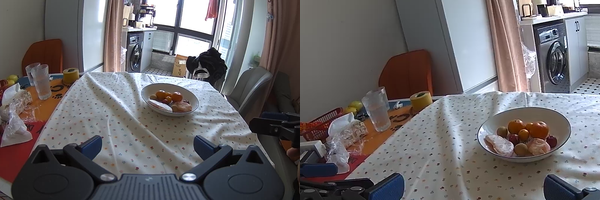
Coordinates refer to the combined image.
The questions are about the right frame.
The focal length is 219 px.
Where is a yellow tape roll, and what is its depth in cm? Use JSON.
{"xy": [421, 101], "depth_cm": 78.9}
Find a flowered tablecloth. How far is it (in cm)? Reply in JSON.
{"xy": [455, 164], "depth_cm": 45.3}
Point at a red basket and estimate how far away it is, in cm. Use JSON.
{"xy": [318, 126], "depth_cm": 70.5}
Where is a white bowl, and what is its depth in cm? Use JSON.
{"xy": [563, 121], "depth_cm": 46.3}
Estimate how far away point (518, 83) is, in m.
1.56
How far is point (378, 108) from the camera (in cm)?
68.5
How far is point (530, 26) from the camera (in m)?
1.65
